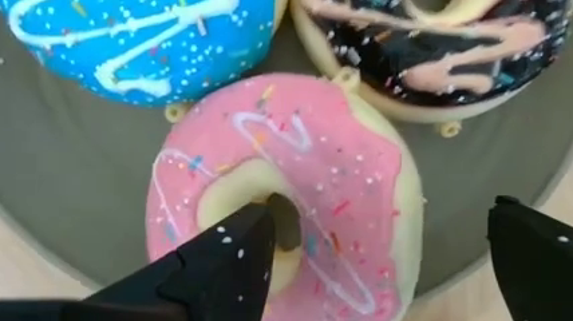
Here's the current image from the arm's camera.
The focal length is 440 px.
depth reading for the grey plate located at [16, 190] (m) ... 0.134
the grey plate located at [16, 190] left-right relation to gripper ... left
